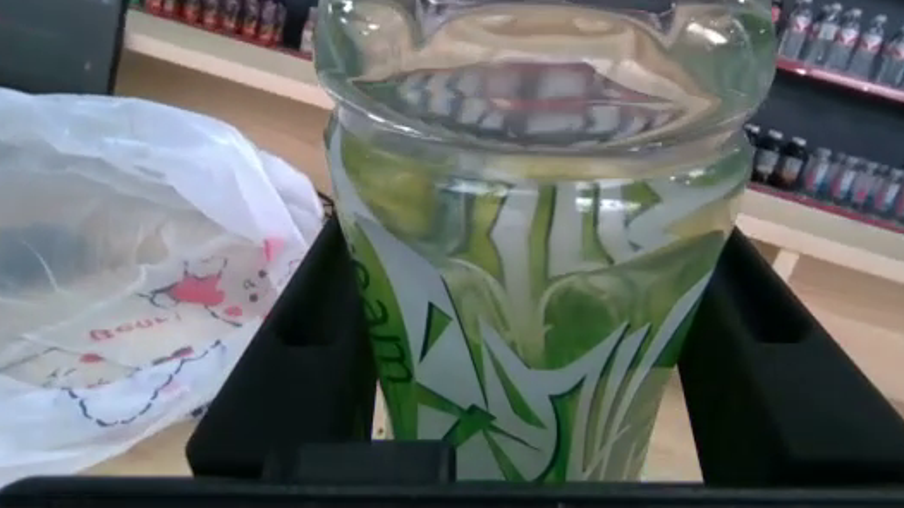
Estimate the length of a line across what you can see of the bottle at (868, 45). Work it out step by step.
Real size ≈ 19.1 cm
Opposite edges: (857, 76), (880, 15)
Size in pixels = √((880 − 857)² + (76 − 15)²) = 65 px
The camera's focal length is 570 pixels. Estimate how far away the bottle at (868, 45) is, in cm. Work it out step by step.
Depth = focal length × real size ÷ size in pixels = 570 × 19.1 ÷ 65 = 167.5 cm
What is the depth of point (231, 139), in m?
0.51
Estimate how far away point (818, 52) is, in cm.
176.4
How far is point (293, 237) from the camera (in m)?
0.49
